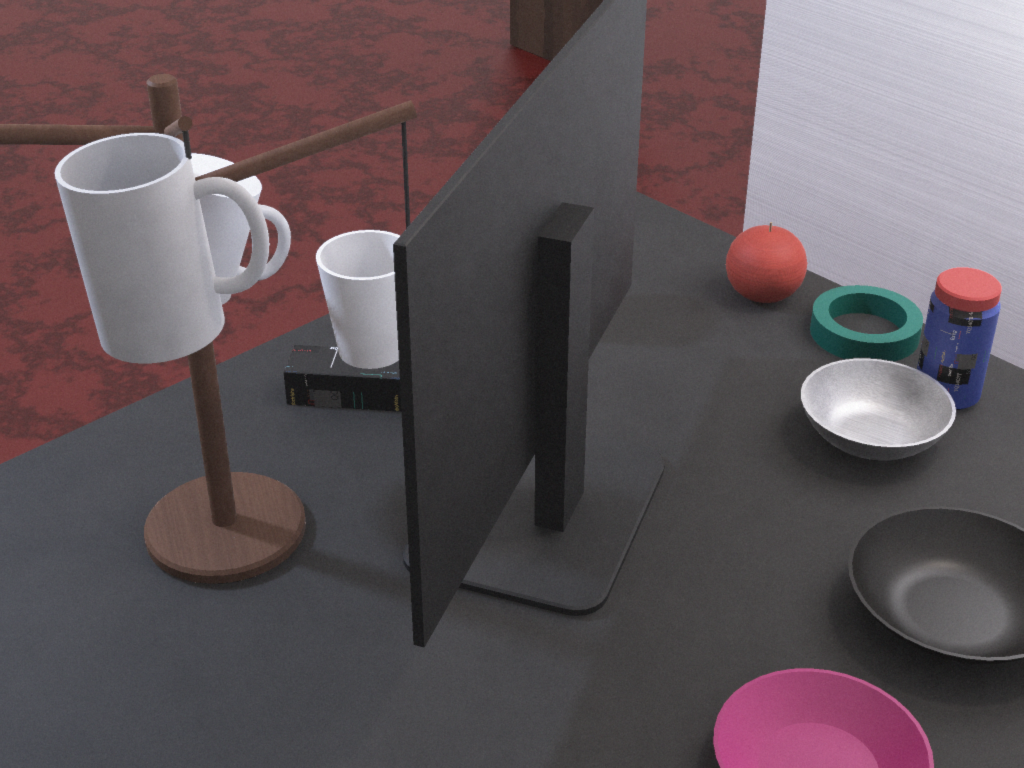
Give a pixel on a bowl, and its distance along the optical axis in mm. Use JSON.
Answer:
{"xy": [877, 408], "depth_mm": 1352}

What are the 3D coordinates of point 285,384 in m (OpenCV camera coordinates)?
(-0.207, 0.000, 1.352)

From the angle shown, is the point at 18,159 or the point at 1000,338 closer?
the point at 1000,338

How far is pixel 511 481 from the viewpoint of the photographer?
112.3 centimetres

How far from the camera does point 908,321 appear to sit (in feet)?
4.725

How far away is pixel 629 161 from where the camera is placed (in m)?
1.282

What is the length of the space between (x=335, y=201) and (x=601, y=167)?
2144mm

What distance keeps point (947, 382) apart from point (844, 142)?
1.828 feet

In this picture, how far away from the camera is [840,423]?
133.6cm

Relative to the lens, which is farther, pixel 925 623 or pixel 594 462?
pixel 594 462

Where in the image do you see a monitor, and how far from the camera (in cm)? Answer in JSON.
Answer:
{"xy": [525, 343], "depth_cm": 108.5}

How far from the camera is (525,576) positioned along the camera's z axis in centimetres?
116.0

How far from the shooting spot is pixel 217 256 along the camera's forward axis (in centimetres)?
113.2

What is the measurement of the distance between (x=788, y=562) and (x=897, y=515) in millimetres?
94

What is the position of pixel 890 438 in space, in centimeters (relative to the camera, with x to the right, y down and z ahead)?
(33.8, 4.9, 131.8)

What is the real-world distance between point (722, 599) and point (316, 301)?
1889 mm

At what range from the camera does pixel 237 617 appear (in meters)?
1.136

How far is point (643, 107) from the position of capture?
3.685 meters

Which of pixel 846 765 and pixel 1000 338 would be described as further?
pixel 1000 338
